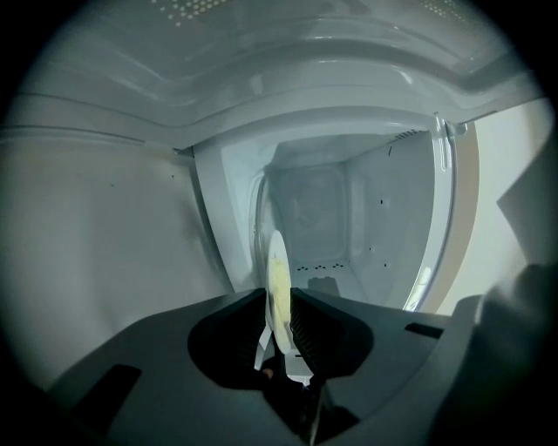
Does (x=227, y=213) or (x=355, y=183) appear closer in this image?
(x=227, y=213)

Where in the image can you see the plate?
(278, 291)

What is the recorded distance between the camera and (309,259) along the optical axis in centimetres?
37.2

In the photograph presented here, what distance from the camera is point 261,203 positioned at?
0.536 ft

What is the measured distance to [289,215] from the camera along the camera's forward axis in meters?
0.344

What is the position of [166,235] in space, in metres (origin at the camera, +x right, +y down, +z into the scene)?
(-0.089, 0.009, 0.086)

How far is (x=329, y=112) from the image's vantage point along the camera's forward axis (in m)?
0.068

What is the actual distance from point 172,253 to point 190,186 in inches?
2.61

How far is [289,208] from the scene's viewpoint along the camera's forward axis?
339 mm

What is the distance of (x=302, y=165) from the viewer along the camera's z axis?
288 mm

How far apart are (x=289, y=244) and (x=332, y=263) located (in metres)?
0.133

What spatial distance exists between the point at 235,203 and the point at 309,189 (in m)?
0.247

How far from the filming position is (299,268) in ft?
1.182

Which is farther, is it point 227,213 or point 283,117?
point 227,213

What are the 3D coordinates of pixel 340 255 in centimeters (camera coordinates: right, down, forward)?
(17.7, 8.9, 35.5)

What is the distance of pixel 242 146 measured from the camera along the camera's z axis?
9.7cm

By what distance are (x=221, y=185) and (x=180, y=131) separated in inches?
1.98

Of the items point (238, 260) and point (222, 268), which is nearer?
point (238, 260)
